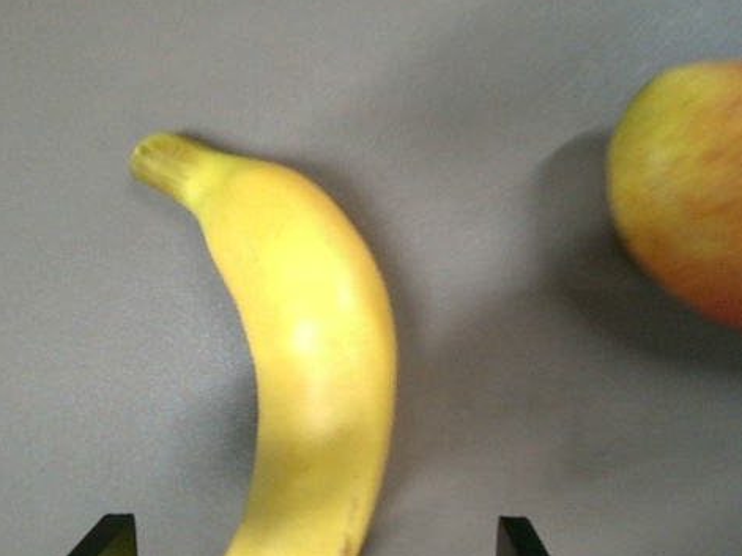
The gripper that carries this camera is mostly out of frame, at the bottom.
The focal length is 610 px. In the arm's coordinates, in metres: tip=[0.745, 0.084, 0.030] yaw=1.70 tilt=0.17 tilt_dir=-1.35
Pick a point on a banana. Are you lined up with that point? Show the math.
Banana: at (304, 455)
Spot straight below the gripper: (316, 549)
Error right in the image: about 0.000 m
Error up in the image: about 0.029 m
Image right, in the arm's axes = (cos(yaw), sin(yaw)) = (cos(1.70), sin(1.70)) = (-0.129, 0.992)
Image up, in the arm's axes = (-sin(yaw), cos(yaw)) = (-0.992, -0.129)
Move = error right * image right + error up * image up = 0.000 * (-0.129, 0.992) + 0.029 * (-0.992, -0.129) = (-0.029, -0.004) m
Goal = tip + move = (0.745, 0.084) + (-0.029, -0.004) = (0.716, 0.080) m
Length of the move = sqrt((-0.029)^2 + (-0.004)^2) = 0.029 m
Lined up (within 0.02 m)? 0.029 >= 0.02, so no
